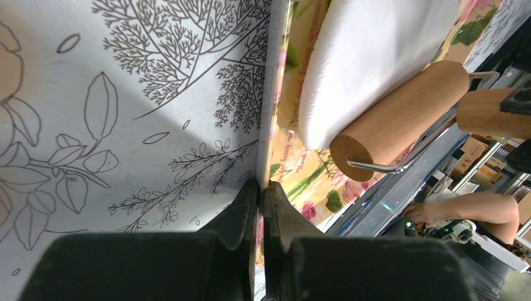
The wooden handle at (481,120) is at a depth of 12.4cm.
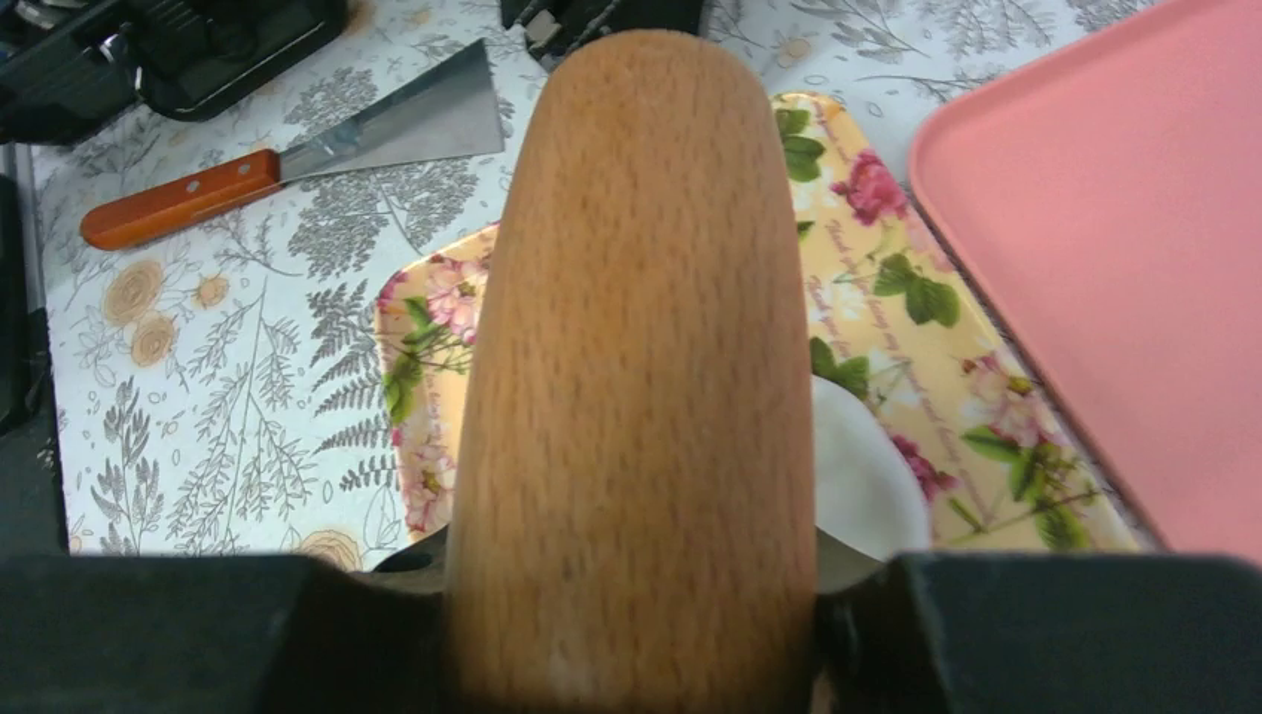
The wooden handle at (173,207) is at a depth of 34.1cm.
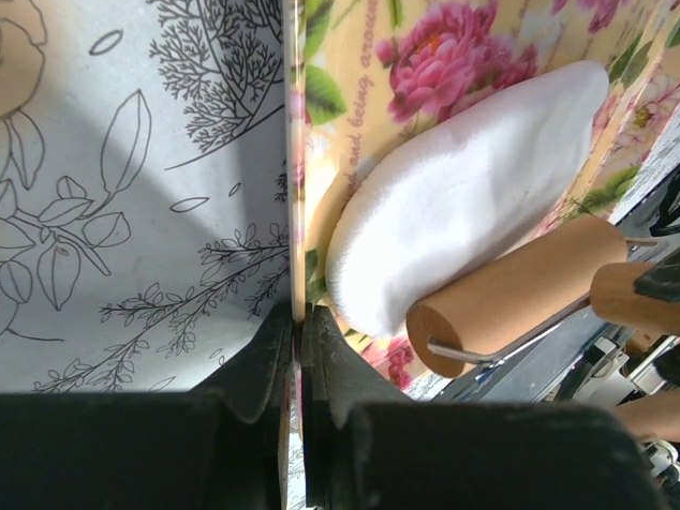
The wooden rolling pin at (497,303) is at a depth of 16.8cm.
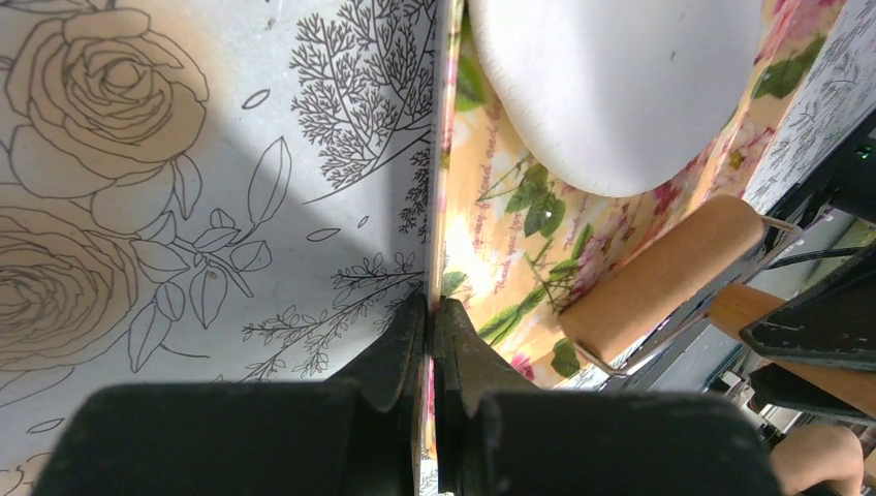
The wooden handle at (643,291) is at a depth of 20.4cm.
